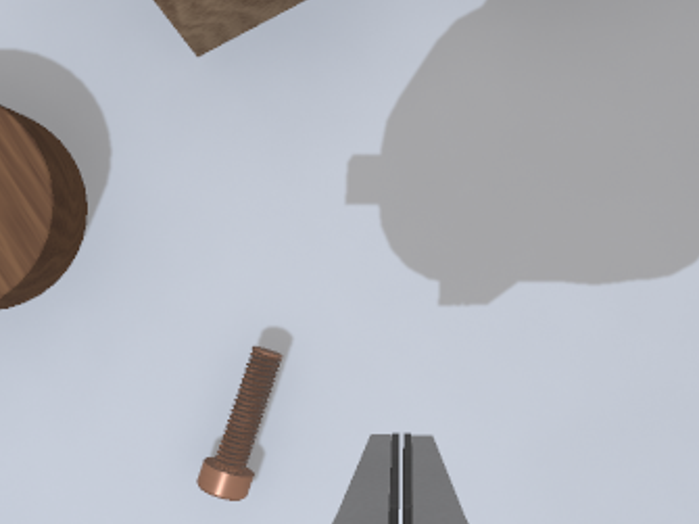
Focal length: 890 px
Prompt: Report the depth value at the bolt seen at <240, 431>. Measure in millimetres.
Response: 208 mm

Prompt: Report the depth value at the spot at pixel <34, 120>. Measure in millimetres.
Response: 219 mm

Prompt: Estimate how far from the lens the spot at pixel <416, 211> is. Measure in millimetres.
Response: 218 mm

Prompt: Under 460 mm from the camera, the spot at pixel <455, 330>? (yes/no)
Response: yes

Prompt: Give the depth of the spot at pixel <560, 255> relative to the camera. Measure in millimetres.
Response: 217 mm

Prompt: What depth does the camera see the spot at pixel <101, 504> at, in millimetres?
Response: 218 mm

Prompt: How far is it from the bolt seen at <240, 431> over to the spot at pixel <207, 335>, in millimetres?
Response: 25 mm

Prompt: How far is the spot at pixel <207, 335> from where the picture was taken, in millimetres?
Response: 218 mm

